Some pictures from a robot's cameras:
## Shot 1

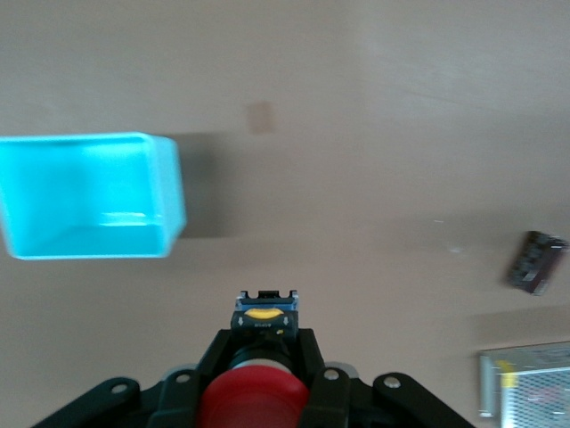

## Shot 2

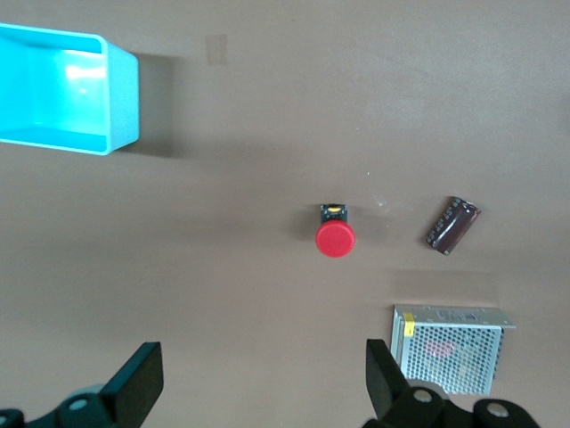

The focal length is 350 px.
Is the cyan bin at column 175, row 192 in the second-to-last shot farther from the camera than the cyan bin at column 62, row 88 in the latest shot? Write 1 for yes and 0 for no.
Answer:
0
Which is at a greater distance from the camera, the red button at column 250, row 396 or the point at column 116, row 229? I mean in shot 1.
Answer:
The point at column 116, row 229.
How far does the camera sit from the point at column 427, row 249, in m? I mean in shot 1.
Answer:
About 0.367 m.
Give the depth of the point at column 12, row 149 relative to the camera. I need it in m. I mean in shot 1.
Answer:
About 0.306 m.
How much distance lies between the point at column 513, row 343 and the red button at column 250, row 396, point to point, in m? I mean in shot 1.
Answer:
About 0.405 m.
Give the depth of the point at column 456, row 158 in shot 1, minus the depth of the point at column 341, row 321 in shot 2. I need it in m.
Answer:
-0.110 m.
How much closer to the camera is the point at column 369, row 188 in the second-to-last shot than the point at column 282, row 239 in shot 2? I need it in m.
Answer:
0.072 m.
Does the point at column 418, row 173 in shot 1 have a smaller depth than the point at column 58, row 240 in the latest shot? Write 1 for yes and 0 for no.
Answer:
1
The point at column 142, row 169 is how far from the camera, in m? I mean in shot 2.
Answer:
About 0.414 m.
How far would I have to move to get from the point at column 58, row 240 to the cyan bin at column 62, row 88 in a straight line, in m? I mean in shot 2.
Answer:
About 0.193 m.
